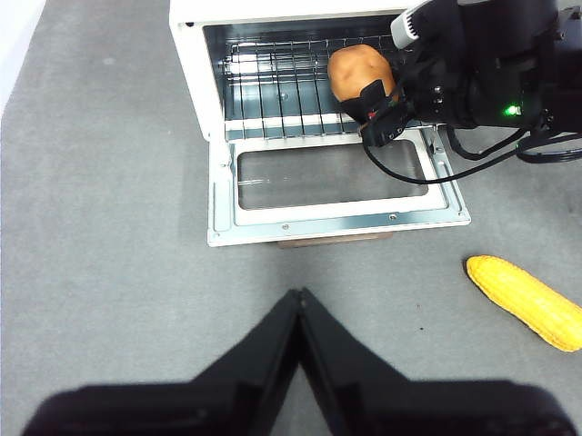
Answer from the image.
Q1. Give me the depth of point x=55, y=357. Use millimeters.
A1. 431 millimeters.

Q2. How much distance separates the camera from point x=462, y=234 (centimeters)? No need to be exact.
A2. 50 centimeters.

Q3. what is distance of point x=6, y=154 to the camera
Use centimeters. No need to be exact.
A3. 56 centimeters.

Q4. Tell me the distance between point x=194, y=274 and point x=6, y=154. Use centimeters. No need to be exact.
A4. 32 centimeters.

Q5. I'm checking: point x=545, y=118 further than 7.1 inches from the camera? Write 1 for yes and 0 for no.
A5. 1

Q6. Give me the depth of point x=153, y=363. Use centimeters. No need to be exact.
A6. 43 centimeters.

